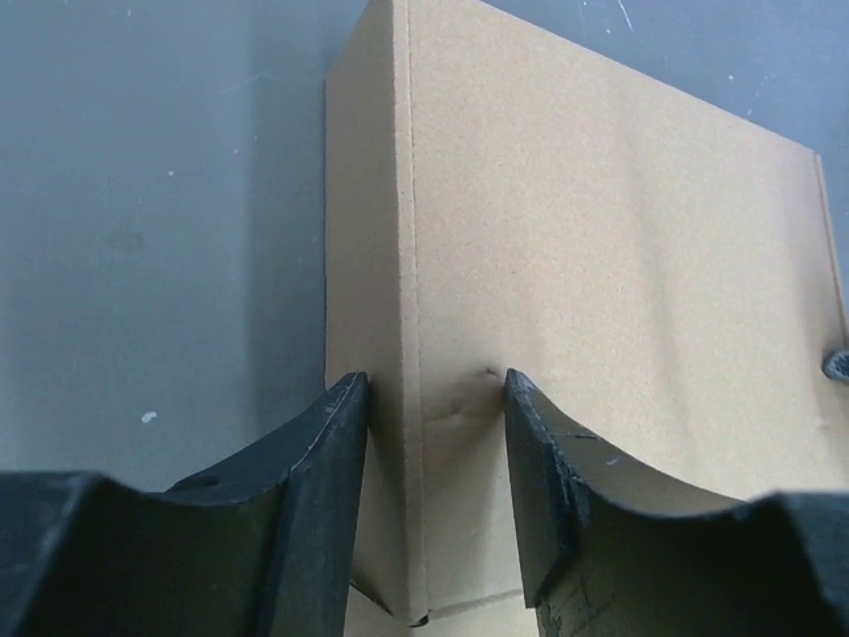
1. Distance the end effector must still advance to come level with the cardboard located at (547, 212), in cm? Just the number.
5.5
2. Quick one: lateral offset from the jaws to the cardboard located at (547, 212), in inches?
right: 1.4
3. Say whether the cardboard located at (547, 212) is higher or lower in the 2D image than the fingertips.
higher
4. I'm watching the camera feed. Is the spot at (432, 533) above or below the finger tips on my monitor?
below
